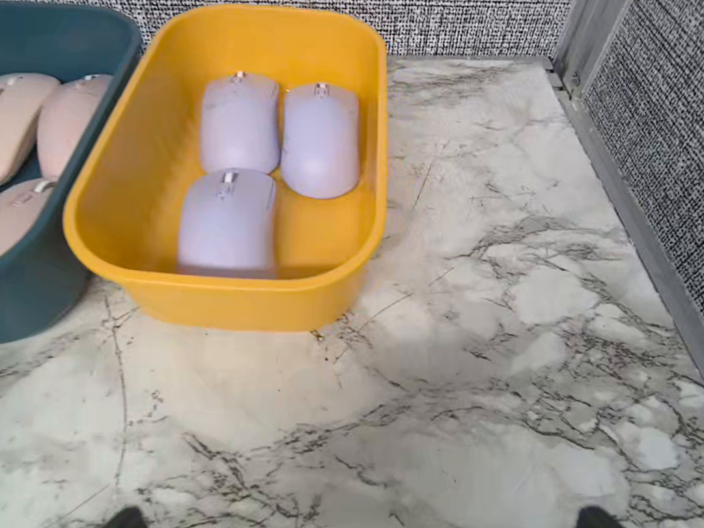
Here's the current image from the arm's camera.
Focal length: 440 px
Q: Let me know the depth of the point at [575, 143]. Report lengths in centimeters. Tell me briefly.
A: Depth: 37.8 centimeters.
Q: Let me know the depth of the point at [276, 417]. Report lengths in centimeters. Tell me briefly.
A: Depth: 23.1 centimeters.
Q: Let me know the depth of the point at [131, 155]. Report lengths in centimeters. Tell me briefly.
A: Depth: 27.6 centimeters.
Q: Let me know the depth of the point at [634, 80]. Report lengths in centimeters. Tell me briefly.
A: Depth: 42.7 centimeters.
